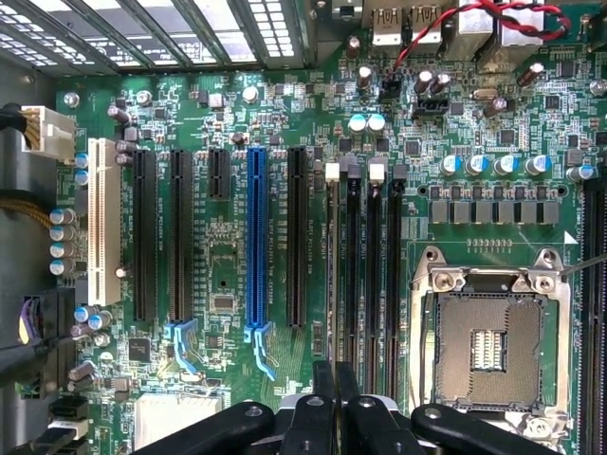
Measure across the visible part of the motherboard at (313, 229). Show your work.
Physical size ~ 27.9 cm
Edges: (51, 229), (600, 229)
Apparent size = 600 - 51 = 549 px
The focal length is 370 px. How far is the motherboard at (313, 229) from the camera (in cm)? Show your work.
Distance = focal length * physical size / apparent size = 370 * 27.9 / 549 = 18.8 cm
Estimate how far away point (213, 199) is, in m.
0.194
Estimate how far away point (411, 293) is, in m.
0.188
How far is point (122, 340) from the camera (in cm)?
20.5
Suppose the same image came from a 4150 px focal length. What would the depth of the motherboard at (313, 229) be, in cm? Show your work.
Distance = focal length * physical size / apparent size = 4150 * 27.9 / 549 = 210.9 cm
